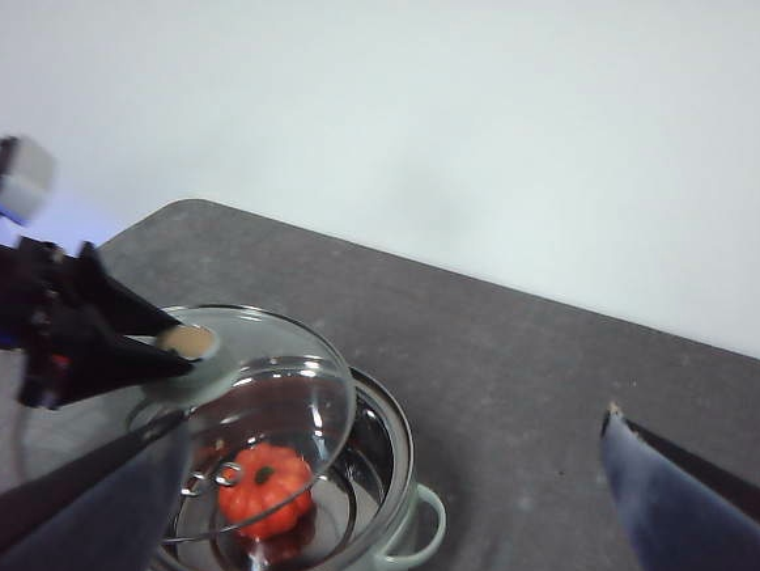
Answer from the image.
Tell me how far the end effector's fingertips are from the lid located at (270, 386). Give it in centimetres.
44.8

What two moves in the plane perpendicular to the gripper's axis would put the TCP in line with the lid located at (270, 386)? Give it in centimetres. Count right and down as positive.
[-12.1, 19.8]

